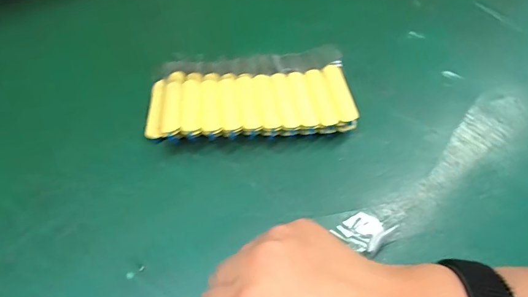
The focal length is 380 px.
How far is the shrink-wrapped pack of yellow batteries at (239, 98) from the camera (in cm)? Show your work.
Edge pixels: (147, 113), (354, 99)
Physical span ≈ 17.6 cm
Span in pixels = √((354 − 147)² + (113 − 99)²) = 207 px
Distance from the camera = focal length × physical span / span in pixels = 380 × 17.6 / 207 = 32.3 cm
